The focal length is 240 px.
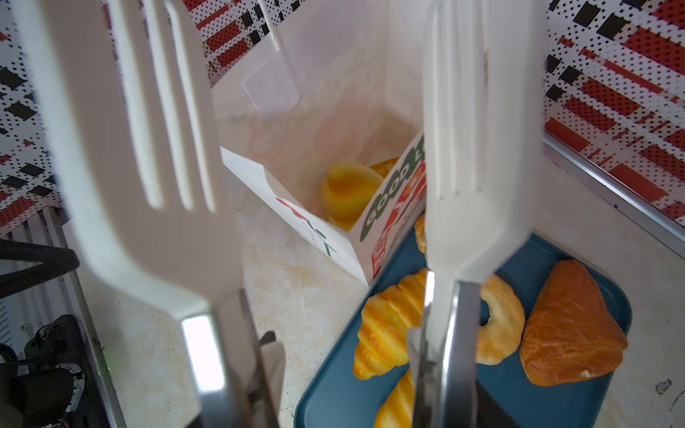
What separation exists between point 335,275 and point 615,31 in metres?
0.452

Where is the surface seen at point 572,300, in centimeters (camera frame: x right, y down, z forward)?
(25.8, 9.8, 27.4)

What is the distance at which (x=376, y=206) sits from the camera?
0.172 meters

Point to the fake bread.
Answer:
(349, 192)

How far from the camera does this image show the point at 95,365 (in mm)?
351

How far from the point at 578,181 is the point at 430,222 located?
442mm

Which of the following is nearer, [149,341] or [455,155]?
[455,155]

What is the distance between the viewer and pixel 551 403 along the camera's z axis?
279 millimetres

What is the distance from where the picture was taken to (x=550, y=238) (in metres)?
0.342

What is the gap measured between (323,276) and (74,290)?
416mm

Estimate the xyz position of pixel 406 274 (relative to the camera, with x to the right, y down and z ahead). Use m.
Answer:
(0.085, 0.087, 0.343)

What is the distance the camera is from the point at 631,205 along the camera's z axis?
0.359m

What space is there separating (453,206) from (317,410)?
0.347m

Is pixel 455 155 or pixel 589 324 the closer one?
pixel 455 155

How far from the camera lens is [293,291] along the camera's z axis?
14.05 inches

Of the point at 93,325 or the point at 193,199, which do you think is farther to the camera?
the point at 93,325

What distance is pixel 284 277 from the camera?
36.5 cm

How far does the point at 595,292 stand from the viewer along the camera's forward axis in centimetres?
28.0
